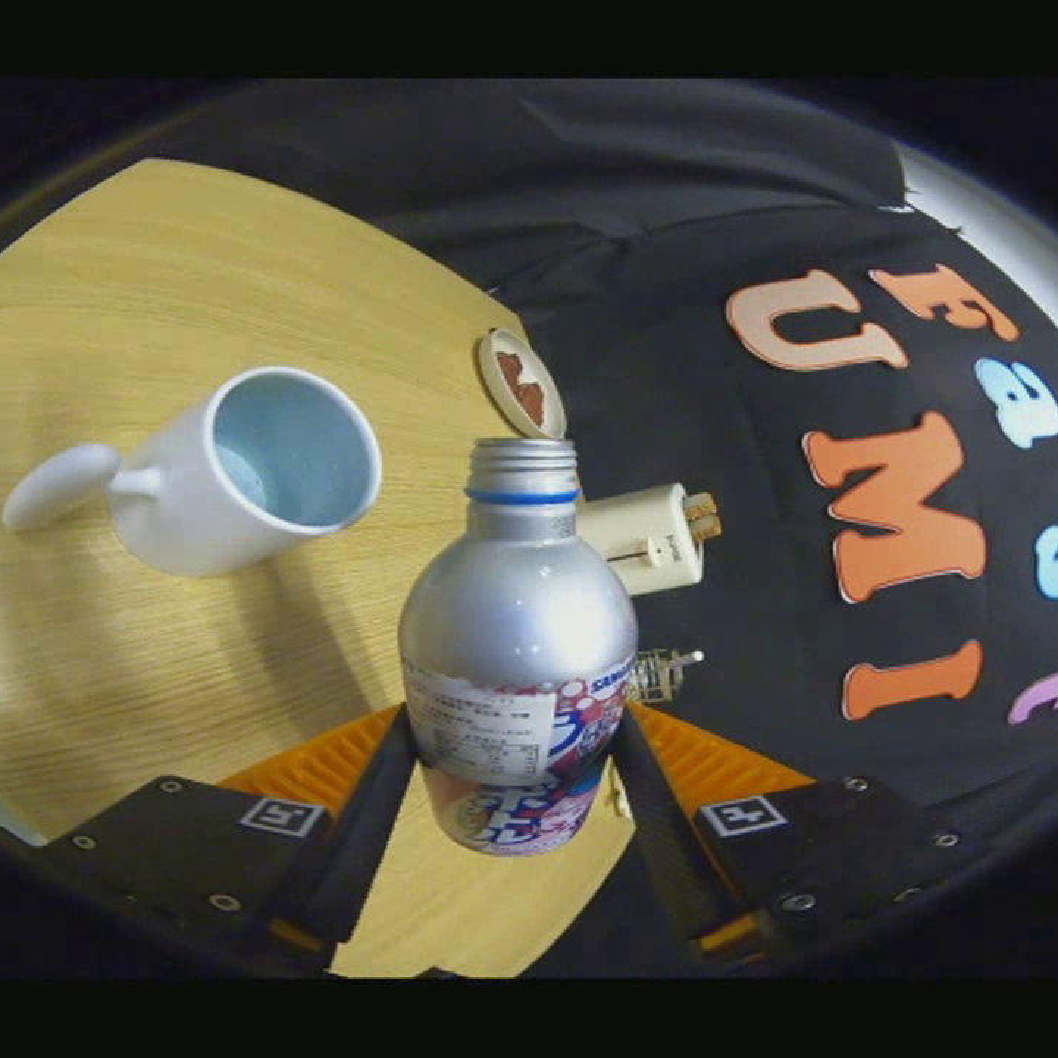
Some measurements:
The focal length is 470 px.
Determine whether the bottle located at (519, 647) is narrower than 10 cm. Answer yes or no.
yes
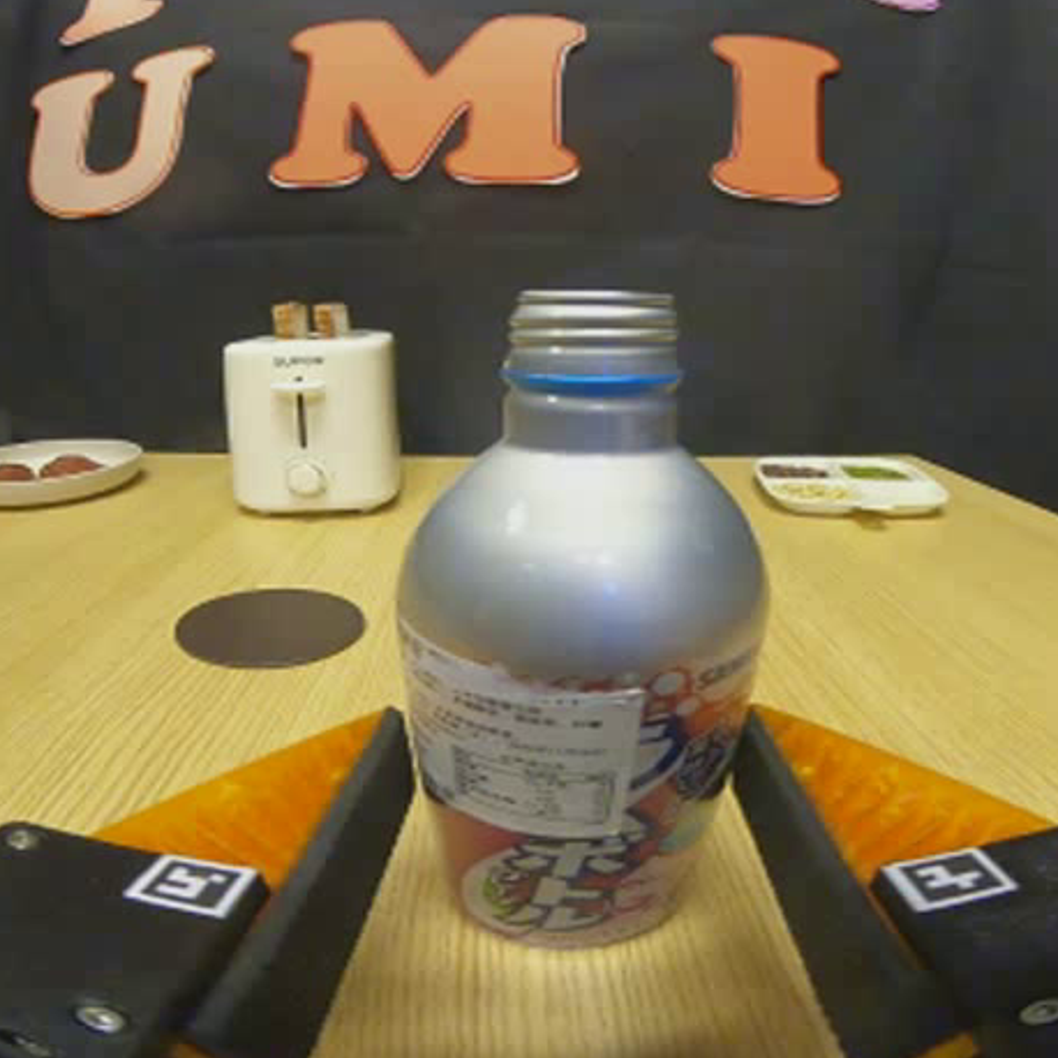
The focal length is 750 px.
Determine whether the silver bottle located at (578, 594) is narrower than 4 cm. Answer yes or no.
no
